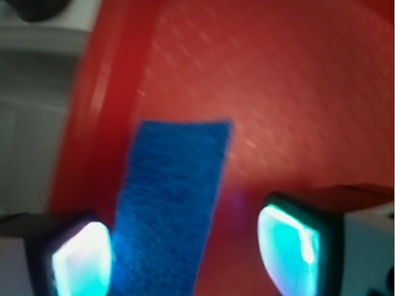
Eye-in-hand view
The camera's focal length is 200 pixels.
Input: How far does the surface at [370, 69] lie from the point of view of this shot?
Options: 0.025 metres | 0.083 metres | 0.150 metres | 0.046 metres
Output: 0.083 metres
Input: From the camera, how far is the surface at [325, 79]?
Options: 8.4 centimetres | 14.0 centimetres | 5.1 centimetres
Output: 8.4 centimetres
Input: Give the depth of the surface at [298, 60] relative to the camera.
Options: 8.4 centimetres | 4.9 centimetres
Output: 8.4 centimetres
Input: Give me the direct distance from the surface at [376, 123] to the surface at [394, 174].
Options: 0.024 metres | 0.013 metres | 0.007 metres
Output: 0.024 metres
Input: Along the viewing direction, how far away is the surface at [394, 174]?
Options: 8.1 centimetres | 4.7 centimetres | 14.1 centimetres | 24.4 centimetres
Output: 8.1 centimetres
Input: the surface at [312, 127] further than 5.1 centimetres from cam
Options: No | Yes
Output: Yes
